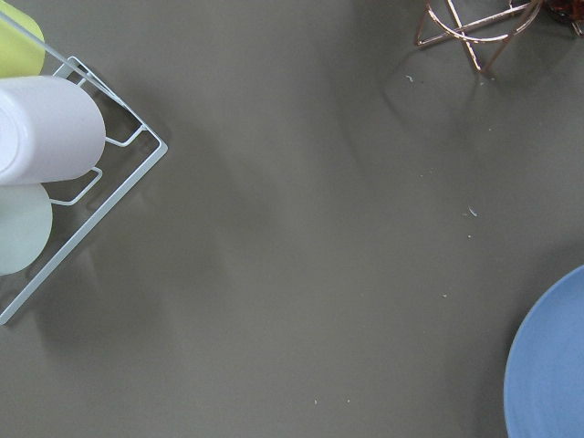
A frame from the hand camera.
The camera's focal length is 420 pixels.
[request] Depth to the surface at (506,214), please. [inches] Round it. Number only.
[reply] 14
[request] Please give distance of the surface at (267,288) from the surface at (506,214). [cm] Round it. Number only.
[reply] 21
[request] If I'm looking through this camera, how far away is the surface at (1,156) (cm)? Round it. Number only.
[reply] 24
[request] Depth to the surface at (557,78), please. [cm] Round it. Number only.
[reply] 36
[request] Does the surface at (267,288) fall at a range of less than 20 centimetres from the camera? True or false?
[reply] false
